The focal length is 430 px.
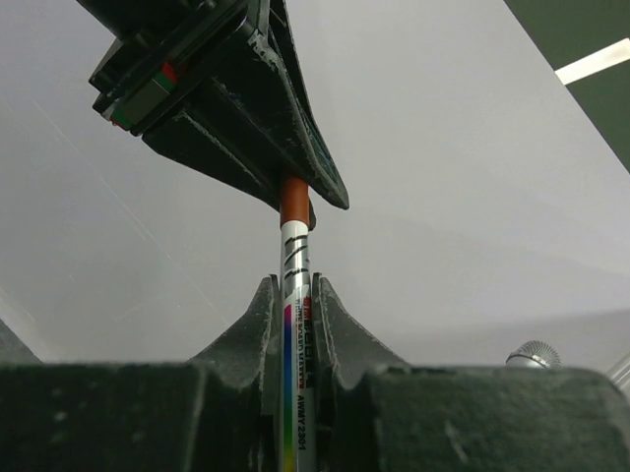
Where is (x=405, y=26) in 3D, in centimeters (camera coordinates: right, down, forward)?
(14.1, -33.1, 67.2)

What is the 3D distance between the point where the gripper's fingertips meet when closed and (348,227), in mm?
543

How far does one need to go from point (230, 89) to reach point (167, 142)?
0.104 feet

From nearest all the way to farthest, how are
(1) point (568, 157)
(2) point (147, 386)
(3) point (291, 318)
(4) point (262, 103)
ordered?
(2) point (147, 386)
(3) point (291, 318)
(4) point (262, 103)
(1) point (568, 157)

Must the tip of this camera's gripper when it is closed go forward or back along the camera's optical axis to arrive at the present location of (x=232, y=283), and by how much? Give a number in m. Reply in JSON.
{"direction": "forward", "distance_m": 0.527}

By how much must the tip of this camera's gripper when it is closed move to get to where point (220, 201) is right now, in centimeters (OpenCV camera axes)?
(-14.5, -7.2, 51.7)

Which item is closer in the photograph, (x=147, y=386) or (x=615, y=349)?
(x=147, y=386)

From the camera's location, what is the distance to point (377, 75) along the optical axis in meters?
0.67

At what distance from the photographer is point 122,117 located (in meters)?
0.14

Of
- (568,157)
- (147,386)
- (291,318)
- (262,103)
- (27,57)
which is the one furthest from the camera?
(568,157)

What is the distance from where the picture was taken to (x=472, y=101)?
694 mm

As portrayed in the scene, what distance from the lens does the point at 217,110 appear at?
147 mm

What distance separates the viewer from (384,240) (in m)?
0.70

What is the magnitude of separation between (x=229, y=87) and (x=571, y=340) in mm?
805

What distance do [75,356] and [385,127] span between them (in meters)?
0.60

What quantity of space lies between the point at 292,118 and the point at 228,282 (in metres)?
0.56

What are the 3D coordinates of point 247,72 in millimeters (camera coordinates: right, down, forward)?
(-22, -52, 135)

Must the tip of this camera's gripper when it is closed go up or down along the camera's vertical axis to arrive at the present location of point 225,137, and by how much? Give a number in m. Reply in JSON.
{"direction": "up", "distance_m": 0.054}

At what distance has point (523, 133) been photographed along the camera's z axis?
70.7 cm

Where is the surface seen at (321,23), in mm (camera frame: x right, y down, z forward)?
(9, -330, 657)

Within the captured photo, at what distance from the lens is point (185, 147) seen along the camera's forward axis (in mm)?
154

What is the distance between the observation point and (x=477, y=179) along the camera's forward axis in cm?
70.5

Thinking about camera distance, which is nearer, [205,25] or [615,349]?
[205,25]

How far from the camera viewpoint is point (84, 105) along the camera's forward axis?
24.70 inches

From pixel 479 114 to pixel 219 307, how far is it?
1.719ft

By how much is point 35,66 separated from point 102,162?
169 millimetres
